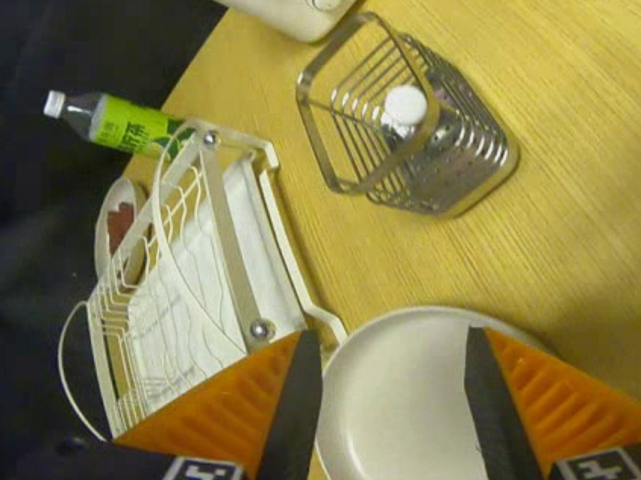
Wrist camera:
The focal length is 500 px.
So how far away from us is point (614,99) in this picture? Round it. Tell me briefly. The depth is 21 centimeters.
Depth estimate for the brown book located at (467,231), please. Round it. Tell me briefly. I can't answer that: there isn't a brown book in the photo.
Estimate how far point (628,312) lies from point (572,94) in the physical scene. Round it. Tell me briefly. I'd say 14 centimeters.
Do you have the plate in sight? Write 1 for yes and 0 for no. 1
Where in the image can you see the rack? (191,277)
